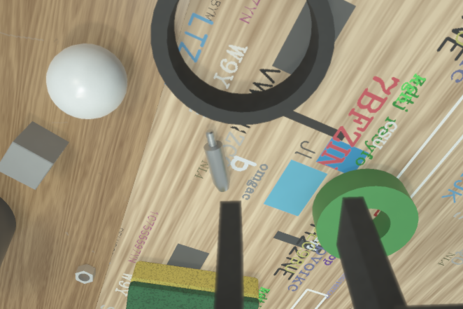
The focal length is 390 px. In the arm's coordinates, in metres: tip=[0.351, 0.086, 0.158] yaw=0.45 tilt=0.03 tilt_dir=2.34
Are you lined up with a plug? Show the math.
Plug: at (217, 162)
Spot straight below the gripper: (263, 37)
Offset right in the image ≈ -0.030 m
Offset up in the image ≈ -0.076 m
Image right, in the arm's axes = (cos(yaw), sin(yaw)) = (cos(0.45), sin(0.45)) = (0.900, 0.435)
Image up, in the arm's axes = (-sin(yaw), cos(yaw)) = (-0.435, 0.900)
Move = offset right × image right + offset up × image up = -0.030 × (0.900, 0.435) + (-0.076) × (-0.435, 0.900) = (0.006, -0.081) m
Target = tip + move = (0.351, 0.086) + (0.006, -0.081) = (0.357, 0.005) m
Distance to move = √(0.006² + (-0.081)²) = 0.081 m
Lined up (within 0.02 m)? 0.081 ≥ 0.02, so no
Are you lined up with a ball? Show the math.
Ball: at (87, 81)
Spot straight below the gripper: (263, 37)
Offset right in the image ≈ -0.087 m
Offset up in the image ≈ -0.008 m
Image right, in the arm's axes = (cos(yaw), sin(yaw)) = (cos(0.45), sin(0.45)) = (0.900, 0.435)
Image up, in the arm's axes = (-sin(yaw), cos(yaw)) = (-0.435, 0.900)
Move = offset right × image right + offset up × image up = -0.087 × (0.900, 0.435) + (-0.008) × (-0.435, 0.900) = (-0.075, -0.045) m
Target = tip + move = (0.351, 0.086) + (-0.075, -0.045) = (0.276, 0.041) m
Distance to move = √((-0.075)² + (-0.045)²) = 0.087 m
Lined up (within 0.02 m)? 0.087 ≥ 0.02, so no
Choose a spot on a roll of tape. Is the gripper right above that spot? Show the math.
Roll of tape: at (226, 101)
Spot straight below the gripper: (263, 37)
Offset right in the image ≈ -0.022 m
Offset up in the image ≈ -0.033 m
Image right, in the arm's axes = (cos(yaw), sin(yaw)) = (cos(0.45), sin(0.45)) = (0.900, 0.435)
Image up, in the arm's axes = (-sin(yaw), cos(yaw)) = (-0.435, 0.900)
Move = offset right × image right + offset up × image up = -0.022 × (0.900, 0.435) + (-0.033) × (-0.435, 0.900) = (-0.005, -0.039) m
Target = tip + move = (0.351, 0.086) + (-0.005, -0.039) = (0.346, 0.047) m
Distance to move = √((-0.005)² + (-0.039)²) = 0.039 m
Lined up (within 0.02 m)? 0.039 ≥ 0.02, so no
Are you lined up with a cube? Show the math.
Cube: at (32, 155)
Spot straight below the gripper: (263, 37)
Offset right in the image ≈ -0.134 m
Offset up in the image ≈ -0.057 m
Image right, in the arm's axes = (cos(yaw), sin(yaw)) = (cos(0.45), sin(0.45)) = (0.900, 0.435)
Image up, in the arm's axes = (-sin(yaw), cos(yaw)) = (-0.435, 0.900)
Move = offset right × image right + offset up × image up = -0.134 × (0.900, 0.435) + (-0.057) × (-0.435, 0.900) = (-0.096, -0.110) m
Target = tip + move = (0.351, 0.086) + (-0.096, -0.110) = (0.255, -0.024) m
Distance to move = √((-0.096)² + (-0.110)²) = 0.146 m
Lined up (within 0.02 m)? 0.146 ≥ 0.02, so no
